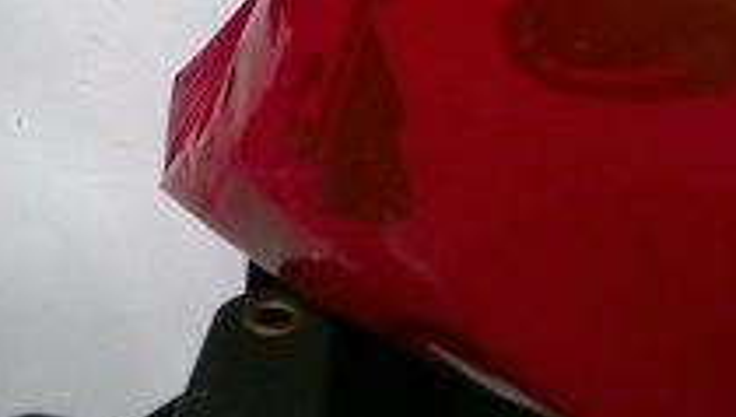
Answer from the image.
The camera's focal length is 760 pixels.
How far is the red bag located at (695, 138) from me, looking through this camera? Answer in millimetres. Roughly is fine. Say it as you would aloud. Forty-eight millimetres
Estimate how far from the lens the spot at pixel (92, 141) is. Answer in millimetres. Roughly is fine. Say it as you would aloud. Two hundred fifty-five millimetres
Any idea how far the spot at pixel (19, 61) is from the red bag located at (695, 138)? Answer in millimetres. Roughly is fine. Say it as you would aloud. Two hundred eighty-one millimetres
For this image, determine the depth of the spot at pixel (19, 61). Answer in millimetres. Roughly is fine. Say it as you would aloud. Two hundred seventy-seven millimetres
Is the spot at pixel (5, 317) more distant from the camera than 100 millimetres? Yes
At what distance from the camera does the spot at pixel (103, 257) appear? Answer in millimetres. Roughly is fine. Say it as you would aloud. Two hundred twenty-two millimetres
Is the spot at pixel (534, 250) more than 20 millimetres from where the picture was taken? Yes
